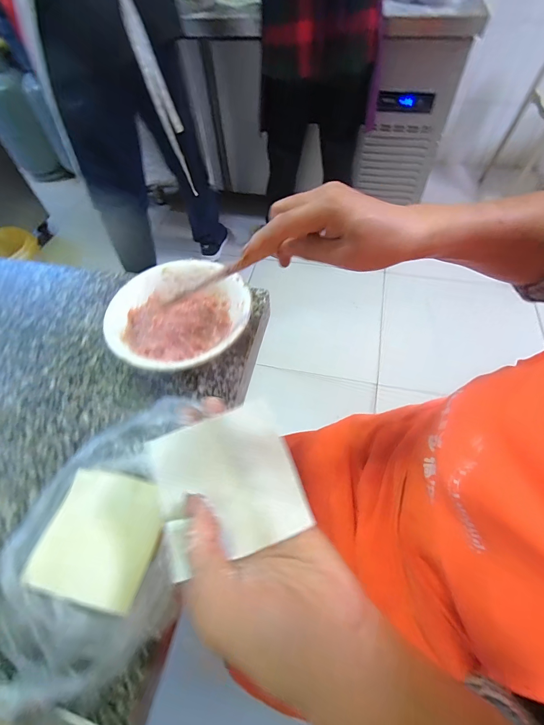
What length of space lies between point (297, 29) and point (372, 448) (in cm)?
115.1

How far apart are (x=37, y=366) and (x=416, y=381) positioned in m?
1.095

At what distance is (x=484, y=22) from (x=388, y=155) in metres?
0.429

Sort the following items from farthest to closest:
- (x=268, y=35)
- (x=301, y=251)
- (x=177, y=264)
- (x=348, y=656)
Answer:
1. (x=268, y=35)
2. (x=177, y=264)
3. (x=301, y=251)
4. (x=348, y=656)

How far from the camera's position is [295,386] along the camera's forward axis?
4.069 ft

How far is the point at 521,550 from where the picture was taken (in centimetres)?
19.0

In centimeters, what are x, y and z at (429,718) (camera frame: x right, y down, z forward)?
(7.4, 16.8, 15.4)

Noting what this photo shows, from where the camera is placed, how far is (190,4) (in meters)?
1.108

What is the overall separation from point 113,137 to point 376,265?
102.2 centimetres

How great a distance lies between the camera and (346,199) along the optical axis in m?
0.254

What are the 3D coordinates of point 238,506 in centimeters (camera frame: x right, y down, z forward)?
(-2.0, 8.6, 19.4)

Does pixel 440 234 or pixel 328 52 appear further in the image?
pixel 328 52

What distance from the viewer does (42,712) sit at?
176mm

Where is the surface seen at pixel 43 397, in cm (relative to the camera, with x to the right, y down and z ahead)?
(-24.1, 3.7, 34.4)

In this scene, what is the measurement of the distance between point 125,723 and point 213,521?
0.163 m

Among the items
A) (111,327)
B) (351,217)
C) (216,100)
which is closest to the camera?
(351,217)

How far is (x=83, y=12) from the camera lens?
2.352ft

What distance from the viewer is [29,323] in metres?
0.407

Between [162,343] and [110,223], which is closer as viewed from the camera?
[162,343]

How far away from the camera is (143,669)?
0.730 feet

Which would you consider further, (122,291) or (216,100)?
(216,100)

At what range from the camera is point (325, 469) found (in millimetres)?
504

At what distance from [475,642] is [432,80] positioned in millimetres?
1516
